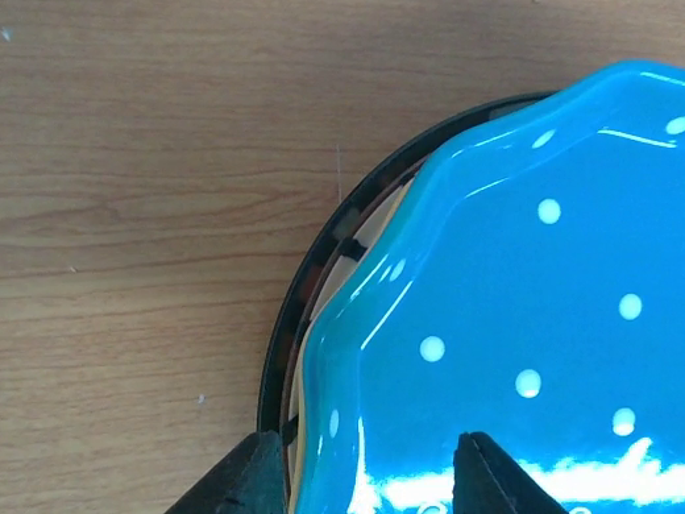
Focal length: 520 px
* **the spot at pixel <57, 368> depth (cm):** 16.9
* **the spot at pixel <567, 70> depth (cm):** 20.4
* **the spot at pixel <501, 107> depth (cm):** 16.8
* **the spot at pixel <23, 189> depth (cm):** 17.1
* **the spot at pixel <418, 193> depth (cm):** 11.9
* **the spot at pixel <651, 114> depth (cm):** 13.2
